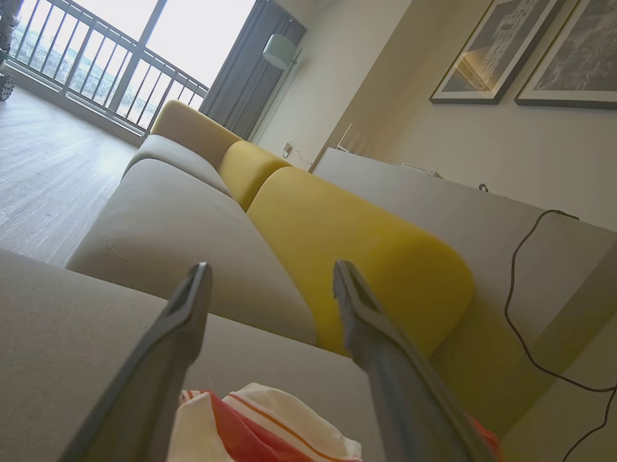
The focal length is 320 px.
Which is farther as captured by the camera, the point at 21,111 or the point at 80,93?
the point at 80,93

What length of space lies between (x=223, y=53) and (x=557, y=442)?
4023 millimetres

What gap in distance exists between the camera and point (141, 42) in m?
3.17

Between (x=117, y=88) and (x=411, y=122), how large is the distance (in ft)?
10.16

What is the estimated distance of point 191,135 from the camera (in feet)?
8.60

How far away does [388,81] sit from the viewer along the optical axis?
2.05m

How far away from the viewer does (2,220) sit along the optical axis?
2.973ft

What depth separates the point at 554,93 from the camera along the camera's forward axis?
4.176 ft

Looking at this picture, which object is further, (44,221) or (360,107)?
(360,107)

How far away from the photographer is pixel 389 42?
1.97 meters

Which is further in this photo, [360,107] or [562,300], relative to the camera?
[360,107]

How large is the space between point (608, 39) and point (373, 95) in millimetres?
1092

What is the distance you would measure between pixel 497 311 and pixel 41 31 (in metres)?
4.28

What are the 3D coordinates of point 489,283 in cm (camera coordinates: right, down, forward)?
(48.3, 14.2, 89.2)

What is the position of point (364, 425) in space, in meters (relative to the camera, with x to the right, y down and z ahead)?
(0.074, 0.261, 0.417)

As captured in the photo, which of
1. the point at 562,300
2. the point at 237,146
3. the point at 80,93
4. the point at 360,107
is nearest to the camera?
the point at 562,300

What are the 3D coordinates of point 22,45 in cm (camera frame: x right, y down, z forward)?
(-282.2, -186.0, 274.7)

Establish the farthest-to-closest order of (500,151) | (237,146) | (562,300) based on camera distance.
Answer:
(237,146)
(500,151)
(562,300)

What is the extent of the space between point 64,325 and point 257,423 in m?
0.21

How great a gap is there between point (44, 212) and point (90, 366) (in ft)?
4.00

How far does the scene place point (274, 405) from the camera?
297mm

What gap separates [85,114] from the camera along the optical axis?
302.3 cm

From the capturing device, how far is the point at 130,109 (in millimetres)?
3319
